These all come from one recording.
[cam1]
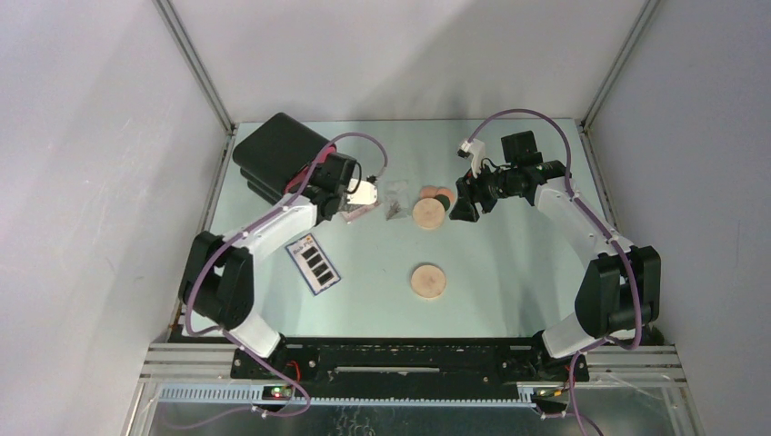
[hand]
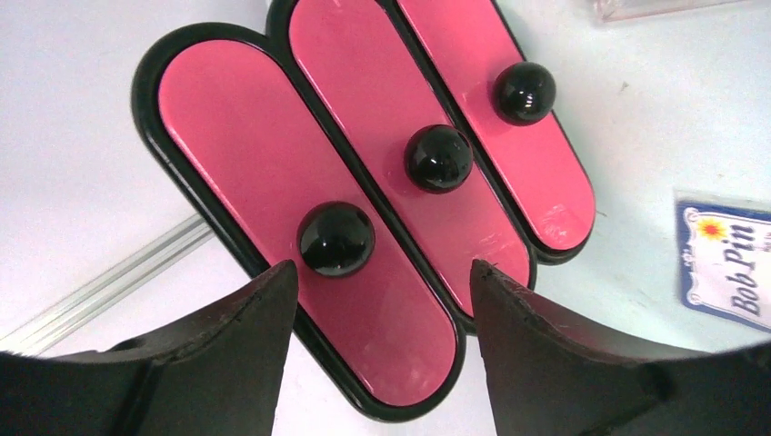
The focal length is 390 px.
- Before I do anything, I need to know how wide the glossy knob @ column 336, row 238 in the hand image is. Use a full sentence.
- Measured across, the glossy knob @ column 336, row 238 in the hand image comes to 2.9 cm.
